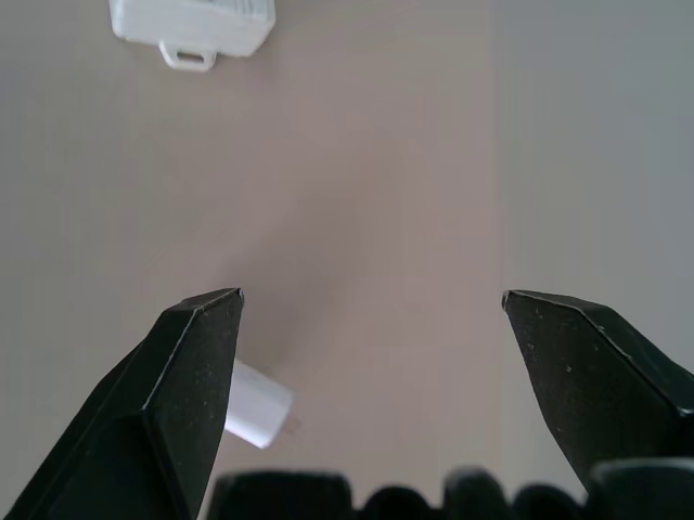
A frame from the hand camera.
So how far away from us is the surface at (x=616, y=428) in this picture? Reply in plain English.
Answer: The depth is 6.6 centimeters.
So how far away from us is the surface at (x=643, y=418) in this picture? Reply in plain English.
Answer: The depth is 6.1 centimeters.
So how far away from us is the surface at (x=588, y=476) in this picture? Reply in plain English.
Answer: The depth is 7.2 centimeters.
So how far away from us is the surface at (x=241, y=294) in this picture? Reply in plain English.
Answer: The depth is 10.7 centimeters.
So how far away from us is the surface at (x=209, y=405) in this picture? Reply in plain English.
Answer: The depth is 7.8 centimeters.
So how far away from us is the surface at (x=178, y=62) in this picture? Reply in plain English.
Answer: The depth is 18.8 centimeters.
